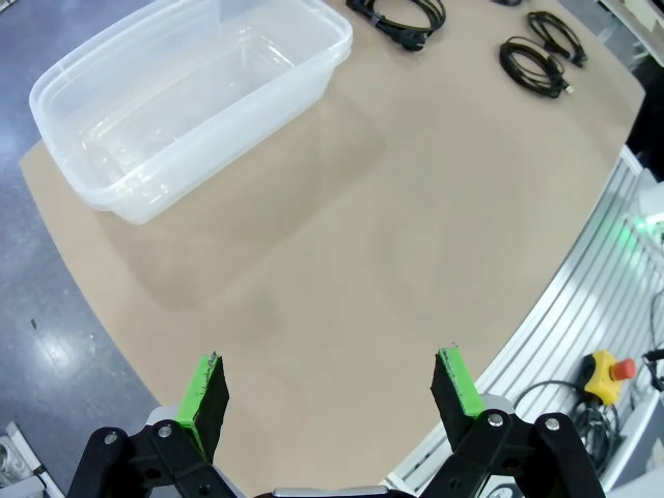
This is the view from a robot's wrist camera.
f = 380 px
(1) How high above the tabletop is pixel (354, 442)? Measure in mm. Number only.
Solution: 0
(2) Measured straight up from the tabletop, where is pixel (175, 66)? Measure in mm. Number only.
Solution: 17
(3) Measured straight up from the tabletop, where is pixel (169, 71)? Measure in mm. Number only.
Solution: 16
